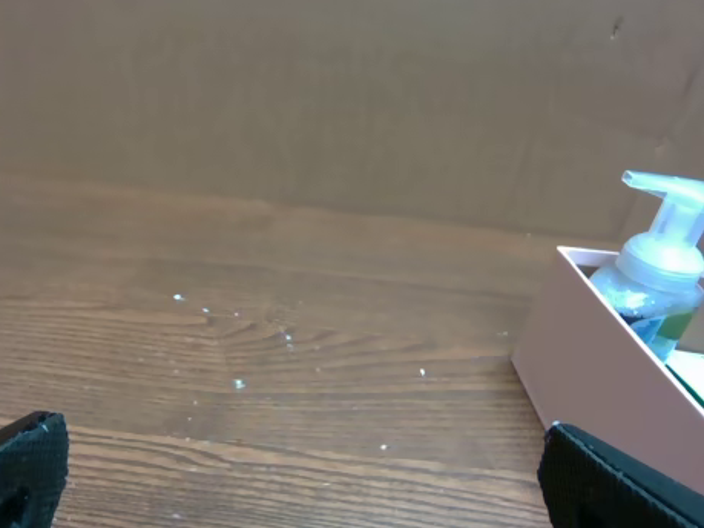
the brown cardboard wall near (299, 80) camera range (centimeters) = 54.7
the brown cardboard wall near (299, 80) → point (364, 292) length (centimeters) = 25.2
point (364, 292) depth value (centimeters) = 46.9
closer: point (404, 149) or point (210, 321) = point (210, 321)
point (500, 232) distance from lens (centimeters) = 63.4
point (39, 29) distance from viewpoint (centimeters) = 50.5
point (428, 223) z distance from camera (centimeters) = 62.7
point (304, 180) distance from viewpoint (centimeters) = 60.7
